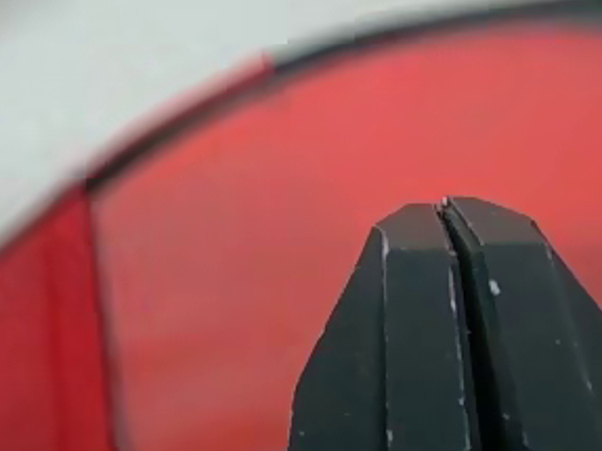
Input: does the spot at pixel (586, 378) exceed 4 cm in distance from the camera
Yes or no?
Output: Yes
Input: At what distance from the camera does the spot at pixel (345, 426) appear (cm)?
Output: Roughly 6.7 cm
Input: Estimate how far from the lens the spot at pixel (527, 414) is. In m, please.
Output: Roughly 0.065 m
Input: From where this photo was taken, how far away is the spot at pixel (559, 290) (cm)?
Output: Roughly 7.5 cm
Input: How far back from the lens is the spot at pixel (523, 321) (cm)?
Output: Roughly 7.2 cm
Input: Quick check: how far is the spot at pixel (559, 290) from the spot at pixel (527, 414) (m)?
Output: Roughly 0.015 m
